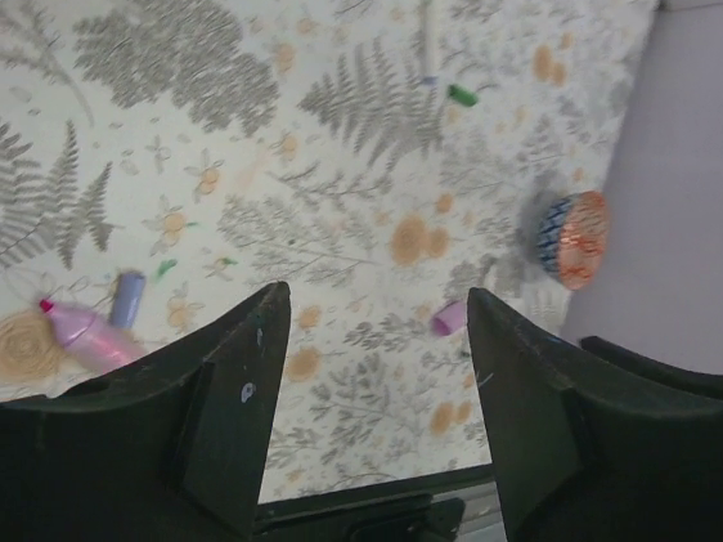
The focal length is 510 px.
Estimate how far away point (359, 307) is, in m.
0.427
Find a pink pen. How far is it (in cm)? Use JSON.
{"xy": [100, 348], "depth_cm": 27.3}
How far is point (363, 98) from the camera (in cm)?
38.7
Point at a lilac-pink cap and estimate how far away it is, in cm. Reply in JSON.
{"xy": [452, 317], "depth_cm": 50.6}
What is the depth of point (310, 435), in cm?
41.7
